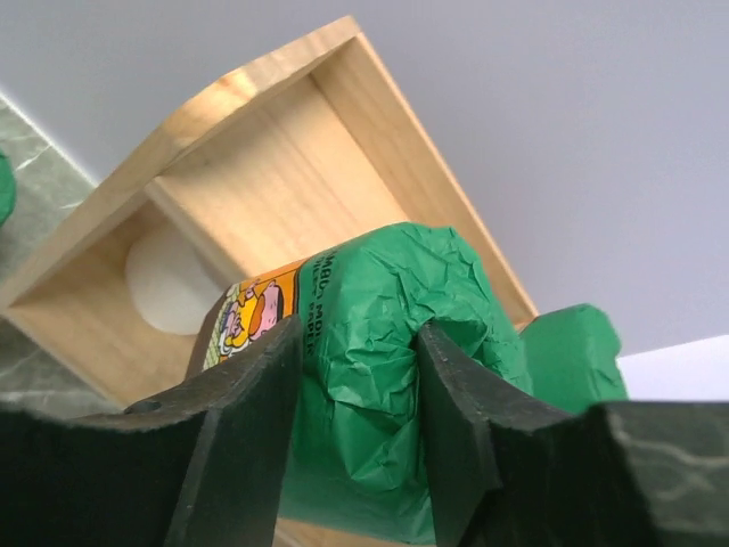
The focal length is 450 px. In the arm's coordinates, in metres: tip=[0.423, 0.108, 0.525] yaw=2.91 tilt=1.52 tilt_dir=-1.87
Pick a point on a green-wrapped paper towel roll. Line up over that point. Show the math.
Green-wrapped paper towel roll: pixel (362, 295)
Going straight down, the gripper lands at: (357, 326)
Error right in the image ≈ -0.014 m
Error up in the image ≈ 0.001 m
Image right, in the arm's axes = (cos(yaw), sin(yaw)) = (cos(2.91), sin(2.91)) = (-0.973, 0.230)
Image up, in the arm's axes = (-sin(yaw), cos(yaw)) = (-0.230, -0.973)
Move = error right · image right + error up · image up = -0.014 · (-0.973, 0.230) + 0.001 · (-0.230, -0.973) = (0.013, -0.004) m
Target = tip + move = (0.423, 0.108) + (0.013, -0.004) = (0.436, 0.104) m
Length of the move = √(0.013² + (-0.004)²) = 0.014 m
Lined up before moving (within 0.02 m)? 0.014 < 0.02, so yes
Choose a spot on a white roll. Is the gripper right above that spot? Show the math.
White roll: pixel (171, 285)
Going straight down, the gripper lands at: (357, 326)
Error right in the image ≈ 0.032 m (measured in the arm's xy plane; from this camera angle, the point appears left of the landing spot)
Error up in the image ≈ 0.132 m
Image right, in the arm's axes = (cos(yaw), sin(yaw)) = (cos(2.91), sin(2.91)) = (-0.973, 0.230)
Image up, in the arm's axes = (-sin(yaw), cos(yaw)) = (-0.230, -0.973)
Move = error right · image right + error up · image up = 0.032 · (-0.973, 0.230) + 0.132 · (-0.230, -0.973) = (-0.061, -0.121) m
Target = tip + move = (0.423, 0.108) + (-0.061, -0.121) = (0.362, -0.013) m
Length of the move = √((-0.061)² + (-0.121)²) = 0.136 m
Lined up (within 0.02 m)? 0.136 ≥ 0.02, so no
